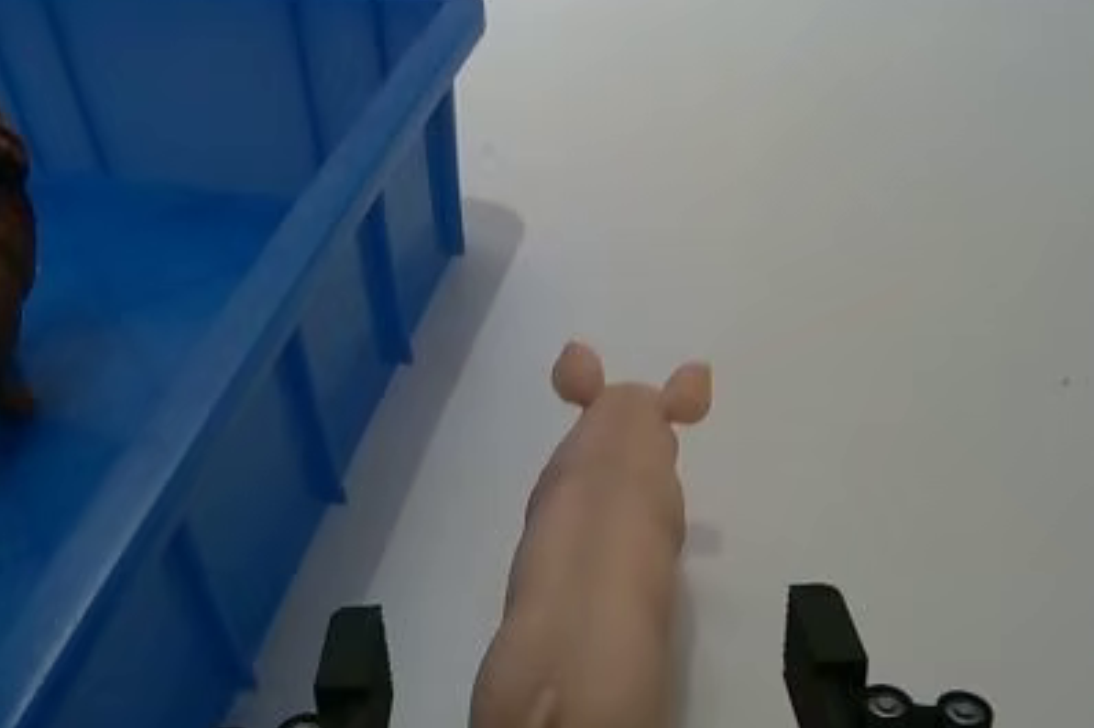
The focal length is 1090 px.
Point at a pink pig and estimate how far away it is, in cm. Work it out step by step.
Pixel: (597, 575)
Edge pixels: (506, 592), (681, 610)
Size in pixels = sqrt((681 - 506)**2 + (610 - 592)**2) = 176 px
True size ~ 2.9 cm
Distance from the camera = focal length * true size / size in pixels = 1090 * 2.9 / 176 = 18.0 cm
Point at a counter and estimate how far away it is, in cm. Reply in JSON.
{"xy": [1056, 245], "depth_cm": 31.6}
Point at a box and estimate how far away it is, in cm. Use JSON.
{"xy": [344, 342], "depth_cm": 23.8}
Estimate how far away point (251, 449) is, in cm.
19.7
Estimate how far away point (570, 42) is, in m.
0.412
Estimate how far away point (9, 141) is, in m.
0.246
